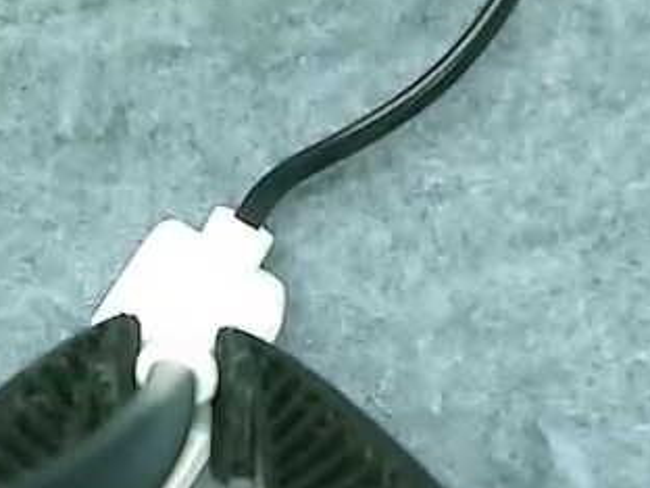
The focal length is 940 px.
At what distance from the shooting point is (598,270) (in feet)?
0.556

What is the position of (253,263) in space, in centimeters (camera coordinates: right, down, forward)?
(-1.2, 0.3, 16.1)

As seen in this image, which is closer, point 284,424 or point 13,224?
point 284,424

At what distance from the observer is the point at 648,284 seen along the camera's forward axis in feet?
0.557

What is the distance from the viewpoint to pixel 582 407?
0.177 meters

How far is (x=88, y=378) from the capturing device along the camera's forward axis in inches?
4.19

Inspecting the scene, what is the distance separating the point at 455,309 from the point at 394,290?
11mm

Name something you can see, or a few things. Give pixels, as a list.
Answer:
- white cord-end block (196,295)

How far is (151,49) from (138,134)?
0.016 metres

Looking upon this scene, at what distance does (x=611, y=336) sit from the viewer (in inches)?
6.80

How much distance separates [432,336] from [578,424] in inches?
1.19

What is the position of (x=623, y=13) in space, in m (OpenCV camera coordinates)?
(0.048, -0.038, 0.157)

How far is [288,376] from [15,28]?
3.44 inches

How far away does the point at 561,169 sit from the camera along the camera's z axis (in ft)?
0.541

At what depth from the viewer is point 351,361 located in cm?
17.7

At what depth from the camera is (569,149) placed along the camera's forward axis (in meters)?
0.164

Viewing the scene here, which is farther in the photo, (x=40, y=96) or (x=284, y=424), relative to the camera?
(x=40, y=96)
